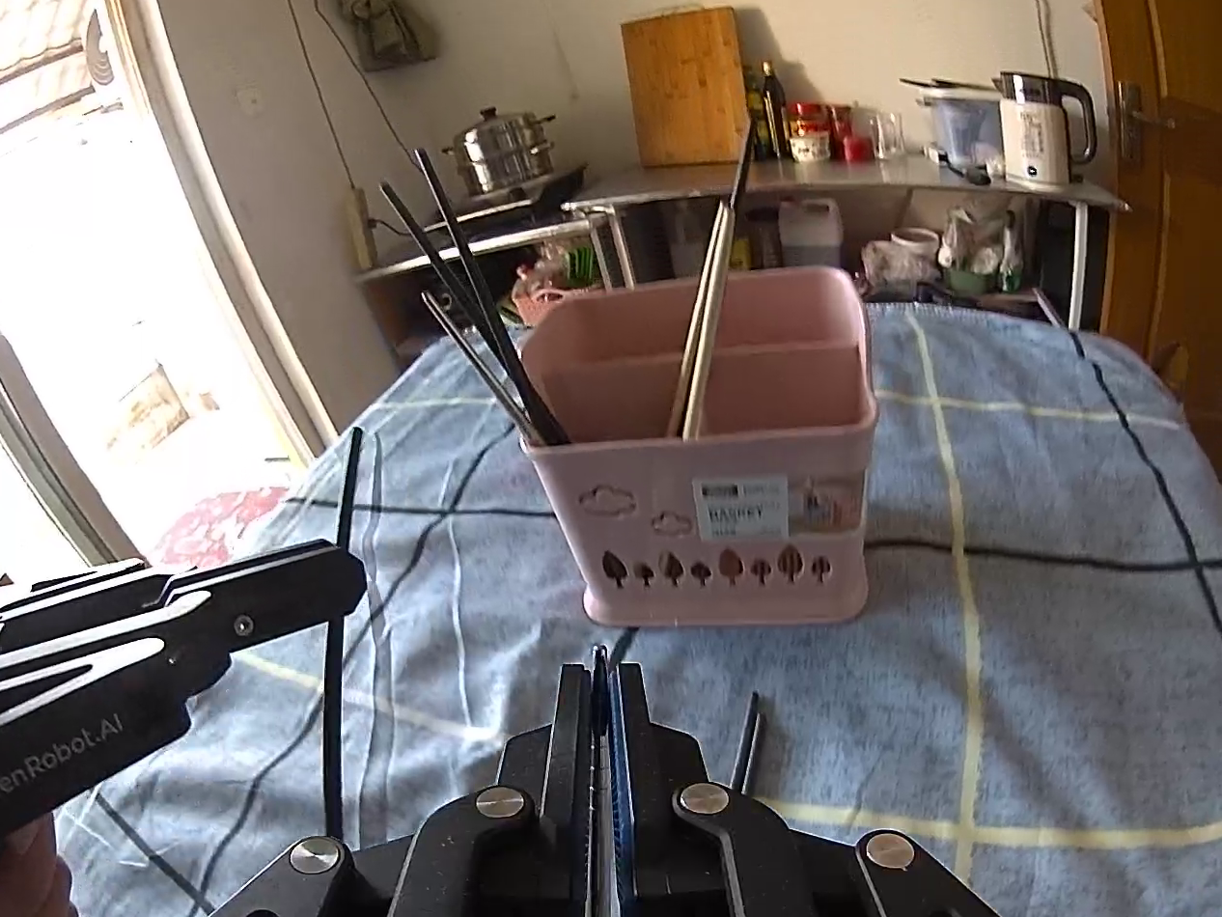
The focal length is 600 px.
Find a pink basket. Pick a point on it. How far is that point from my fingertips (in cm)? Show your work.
Where the fingertips would meet: pixel (597, 698), depth ≈ 12.9 cm
Pink basket: pixel (738, 524), depth ≈ 24.6 cm
Forward = object depth - fingertip depth = 24.6 - 12.9 = 11.7 cm
Right of the fingertips ≈ 6.1 cm
Down from the fingertips ≈ -4.1 cm
Total distance = √(forward² + right² + down²) = √(11.7² + 6.1² + (-4.1)²) = 13.8 cm
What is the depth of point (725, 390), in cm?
24.8
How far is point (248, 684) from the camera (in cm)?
33.5
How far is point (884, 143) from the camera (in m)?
1.066
